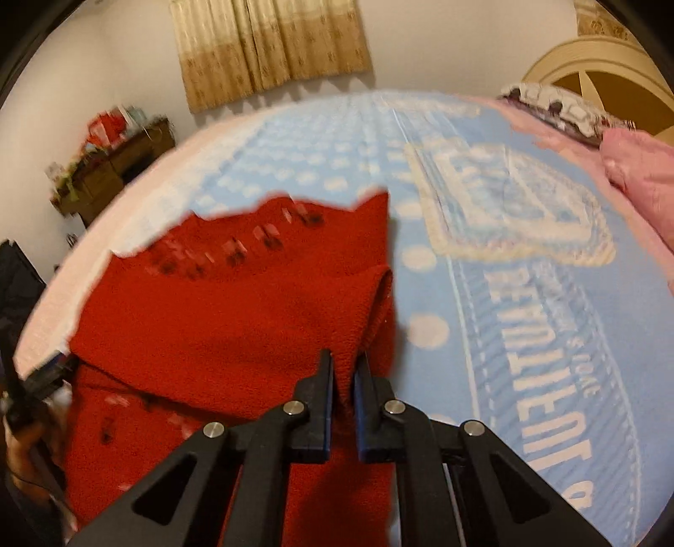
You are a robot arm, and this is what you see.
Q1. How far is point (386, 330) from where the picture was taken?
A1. 5.9 inches

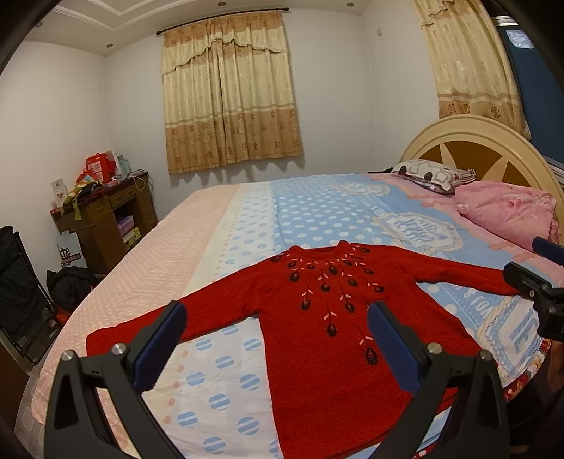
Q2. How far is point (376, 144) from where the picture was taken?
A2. 83.7 inches

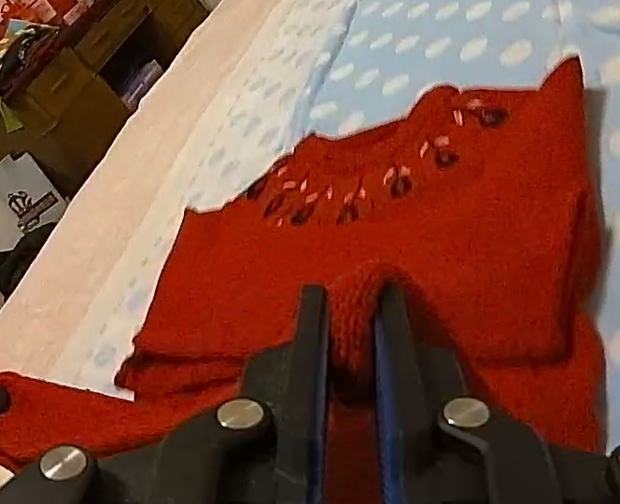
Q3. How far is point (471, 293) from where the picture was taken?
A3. 11.9 inches

